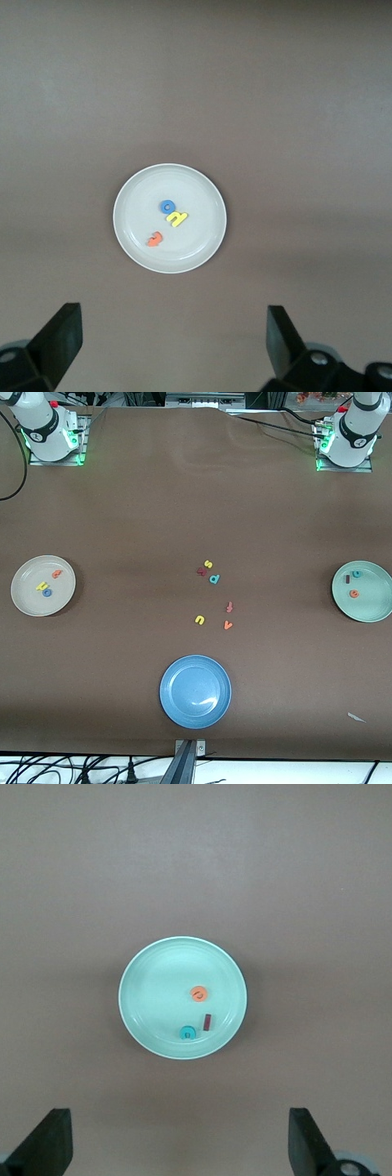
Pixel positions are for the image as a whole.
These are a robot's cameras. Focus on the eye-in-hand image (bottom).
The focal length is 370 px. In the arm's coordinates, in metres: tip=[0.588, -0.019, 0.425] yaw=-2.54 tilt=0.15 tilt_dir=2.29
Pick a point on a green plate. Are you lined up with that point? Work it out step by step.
Green plate: at (149, 1006)
Where the gripper would land: (192, 953)
Error right in the picture ≈ -0.072 m
Error up in the picture ≈ -0.083 m
Picture right, in the arm's axes = (cos(yaw), sin(yaw)) = (cos(-2.54), sin(-2.54)) = (-0.824, -0.566)
Picture up, in the arm's axes = (-sin(yaw), cos(yaw)) = (0.566, -0.824)
Move = error right × picture right + error up × picture up = -0.072 × (-0.824, -0.566) + (-0.083) × (0.566, -0.824) = (0.012, 0.109) m
New position = tip + move = (0.588, -0.019) + (0.012, 0.109) = (0.600, 0.090) m
Distance to move = √(0.012² + 0.109²) = 0.110 m
Lined up (within 0.02 m)? 0.110 ≥ 0.02, so no
